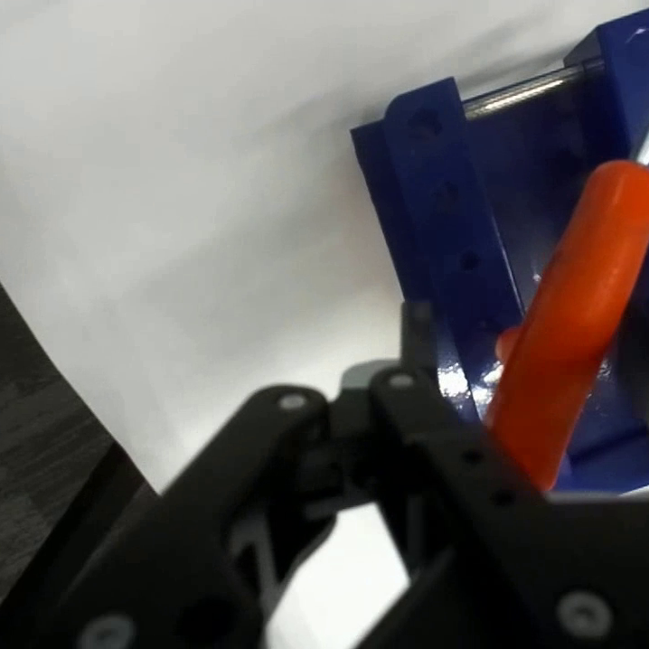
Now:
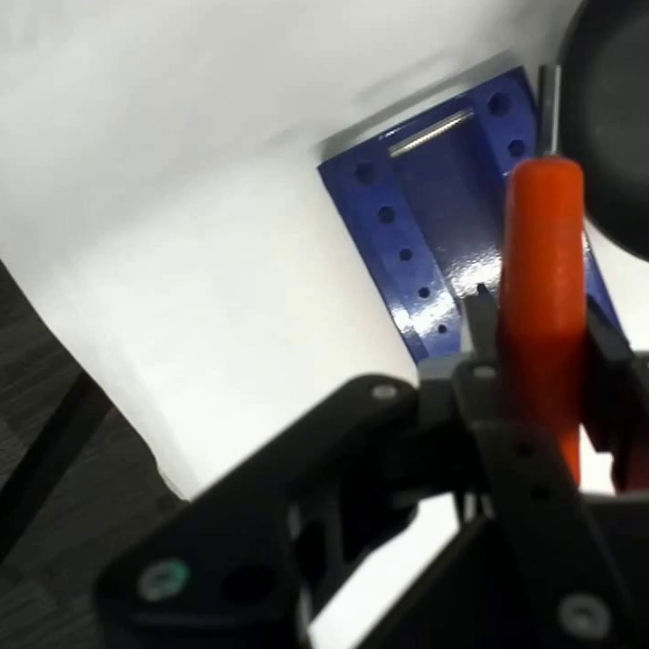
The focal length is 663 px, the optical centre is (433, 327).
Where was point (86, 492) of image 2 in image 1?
hidden
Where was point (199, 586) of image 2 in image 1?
on the gripper
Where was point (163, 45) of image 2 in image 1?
out of view
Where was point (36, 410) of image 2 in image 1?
[61, 485]
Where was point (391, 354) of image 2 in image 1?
hidden
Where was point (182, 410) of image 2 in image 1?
hidden
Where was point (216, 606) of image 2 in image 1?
on the gripper
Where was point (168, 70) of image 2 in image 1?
out of view
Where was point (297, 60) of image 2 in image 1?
out of view
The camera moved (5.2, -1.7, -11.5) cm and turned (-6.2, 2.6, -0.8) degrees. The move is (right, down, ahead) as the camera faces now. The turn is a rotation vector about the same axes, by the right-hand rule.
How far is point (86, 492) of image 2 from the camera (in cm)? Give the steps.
In image 1: hidden, so can't triangulate
Estimated depth ≈ 138.4 cm
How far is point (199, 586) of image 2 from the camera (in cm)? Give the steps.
In image 1: it moves with the camera, so can't triangulate
Estimated depth ≈ 7.6 cm
